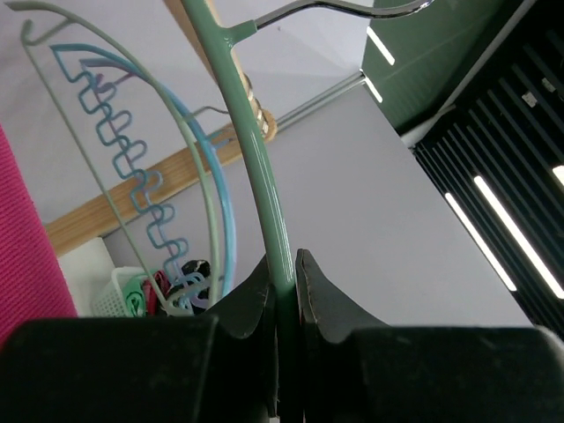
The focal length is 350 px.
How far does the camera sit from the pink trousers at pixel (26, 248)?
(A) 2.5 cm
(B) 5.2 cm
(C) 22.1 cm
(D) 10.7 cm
D
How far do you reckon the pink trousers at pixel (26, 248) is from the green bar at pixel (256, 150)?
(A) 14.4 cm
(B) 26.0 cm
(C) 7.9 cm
C
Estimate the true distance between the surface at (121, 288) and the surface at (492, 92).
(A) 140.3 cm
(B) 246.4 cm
B
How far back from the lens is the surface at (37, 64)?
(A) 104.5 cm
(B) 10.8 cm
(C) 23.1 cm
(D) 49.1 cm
D
